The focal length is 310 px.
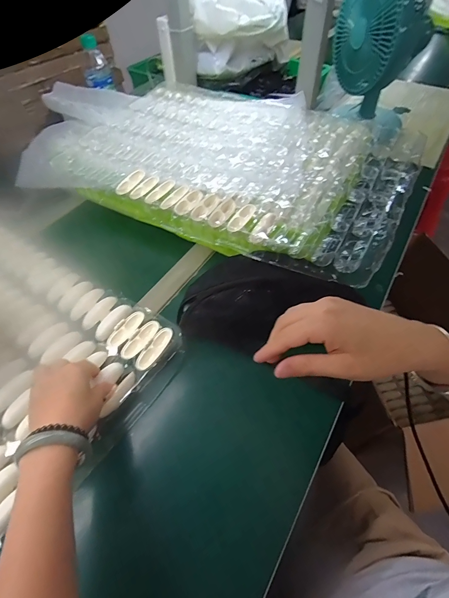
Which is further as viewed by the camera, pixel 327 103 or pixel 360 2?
pixel 327 103

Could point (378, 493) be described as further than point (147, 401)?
Yes

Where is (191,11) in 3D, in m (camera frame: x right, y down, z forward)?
(-0.077, -0.671, 0.713)

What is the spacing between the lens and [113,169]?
56.0 cm

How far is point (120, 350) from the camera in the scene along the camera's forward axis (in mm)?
429

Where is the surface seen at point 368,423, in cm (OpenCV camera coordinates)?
(34.3, 29.7, 73.1)

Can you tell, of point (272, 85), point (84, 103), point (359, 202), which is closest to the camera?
point (359, 202)

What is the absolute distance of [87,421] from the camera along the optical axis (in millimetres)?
313

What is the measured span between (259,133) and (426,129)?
56.5 cm

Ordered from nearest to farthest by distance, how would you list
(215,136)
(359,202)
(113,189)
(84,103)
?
(359,202), (113,189), (215,136), (84,103)

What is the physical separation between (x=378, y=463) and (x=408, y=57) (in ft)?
3.036

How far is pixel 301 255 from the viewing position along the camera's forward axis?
0.394 meters

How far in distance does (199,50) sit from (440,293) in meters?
1.044

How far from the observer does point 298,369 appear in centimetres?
25.5

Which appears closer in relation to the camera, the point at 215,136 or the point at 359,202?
the point at 359,202

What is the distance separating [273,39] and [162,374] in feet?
3.054

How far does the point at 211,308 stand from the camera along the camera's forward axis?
0.432 meters

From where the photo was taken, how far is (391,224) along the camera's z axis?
421 mm

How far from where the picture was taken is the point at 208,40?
76.2 cm

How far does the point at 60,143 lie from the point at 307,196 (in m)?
0.510

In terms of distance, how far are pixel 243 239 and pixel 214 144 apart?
28.4 cm

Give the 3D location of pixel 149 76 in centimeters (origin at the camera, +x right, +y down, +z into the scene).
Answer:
(-21.3, -62.9, 86.6)

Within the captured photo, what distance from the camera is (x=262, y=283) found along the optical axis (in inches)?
17.06
